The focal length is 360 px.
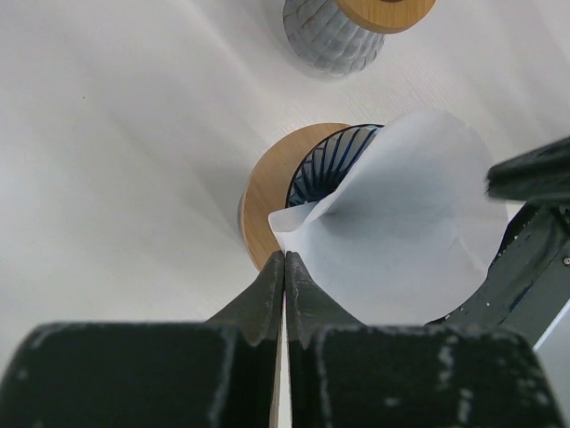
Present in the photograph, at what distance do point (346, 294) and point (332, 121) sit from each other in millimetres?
246

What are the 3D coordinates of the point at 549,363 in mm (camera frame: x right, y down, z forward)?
(338, 191, 457)

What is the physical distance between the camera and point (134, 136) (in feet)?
1.10

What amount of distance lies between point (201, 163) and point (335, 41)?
0.17m

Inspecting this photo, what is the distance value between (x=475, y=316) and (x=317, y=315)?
0.42 meters

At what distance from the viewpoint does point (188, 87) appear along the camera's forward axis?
13.64 inches

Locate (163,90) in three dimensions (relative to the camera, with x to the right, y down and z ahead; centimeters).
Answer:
(-11.4, -11.5, 34.1)

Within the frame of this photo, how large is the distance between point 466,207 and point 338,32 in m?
0.21

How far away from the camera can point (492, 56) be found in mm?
436

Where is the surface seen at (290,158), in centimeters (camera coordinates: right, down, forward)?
(0.3, -3.5, 22.7)

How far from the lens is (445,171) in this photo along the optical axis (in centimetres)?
18.1

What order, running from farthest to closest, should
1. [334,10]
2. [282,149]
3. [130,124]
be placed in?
[130,124] > [334,10] > [282,149]

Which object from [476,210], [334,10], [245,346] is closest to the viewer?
[245,346]

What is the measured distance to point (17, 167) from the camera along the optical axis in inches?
12.26

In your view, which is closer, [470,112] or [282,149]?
[282,149]

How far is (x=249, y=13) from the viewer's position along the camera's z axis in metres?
0.36

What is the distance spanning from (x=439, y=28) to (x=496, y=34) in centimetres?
8.3

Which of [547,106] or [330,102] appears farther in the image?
[547,106]

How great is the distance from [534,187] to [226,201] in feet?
0.92

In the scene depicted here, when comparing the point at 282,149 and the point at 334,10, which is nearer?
the point at 282,149

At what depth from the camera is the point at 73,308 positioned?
32.2 cm

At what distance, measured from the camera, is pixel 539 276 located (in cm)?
45.2

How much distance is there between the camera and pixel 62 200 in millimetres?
320
